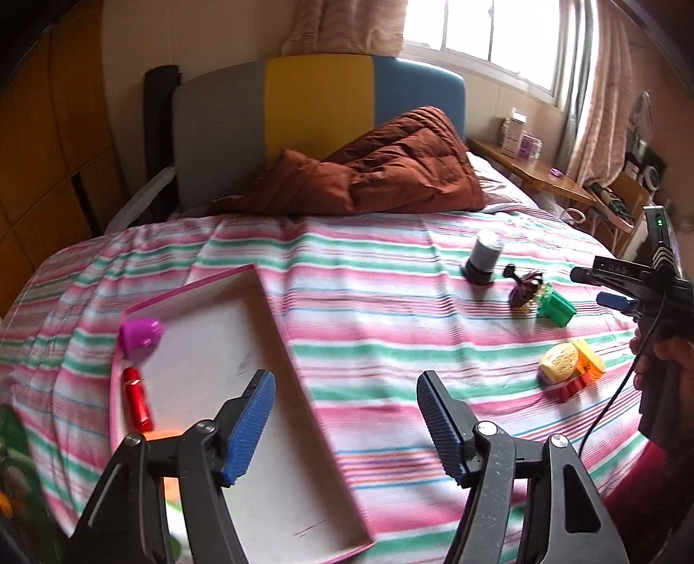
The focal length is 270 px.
**Question:** Can you tell how far pixel column 284, row 185 is from the camera?
**Answer:** 387 mm

**Question:** Can you tell how far pixel column 485, row 292 is from the camera?
**Answer:** 338 mm

**Question:** Can you tell how far pixel column 483, row 104 is from the camera?
**Answer:** 942 mm

**Question:** Can you tell how far pixel column 242, row 112 is from the camera?
**Answer:** 687 mm

**Question:** Can you tell how far pixel column 276, row 483 is from the camera?
**Answer:** 173 mm

**Question:** Can you tell how far pixel column 228, row 405 is from the camera?
**Answer:** 86 mm

**Question:** If you stretched a string from pixel column 284, row 185 straight to pixel column 276, row 483, how long would it be?
**Answer:** 394 mm

